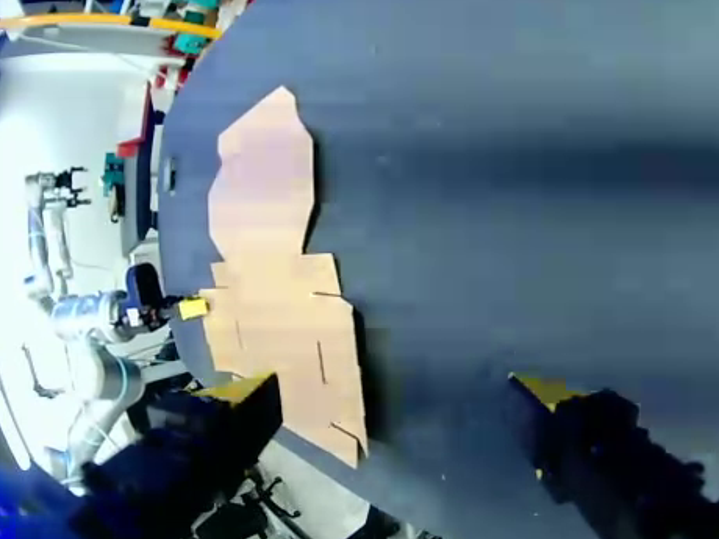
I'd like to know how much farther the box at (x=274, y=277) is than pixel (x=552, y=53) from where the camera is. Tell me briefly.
Close to 21.9 cm.

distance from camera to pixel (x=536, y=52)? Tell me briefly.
It's about 14.2 cm away.

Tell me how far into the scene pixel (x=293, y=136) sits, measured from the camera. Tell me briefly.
Approximately 30.5 cm.

